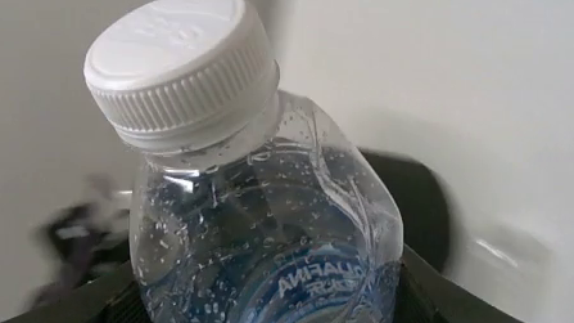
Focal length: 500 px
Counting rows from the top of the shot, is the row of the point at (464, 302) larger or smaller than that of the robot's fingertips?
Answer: larger
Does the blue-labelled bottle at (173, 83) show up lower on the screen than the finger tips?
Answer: no
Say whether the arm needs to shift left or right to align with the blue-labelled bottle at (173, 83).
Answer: left
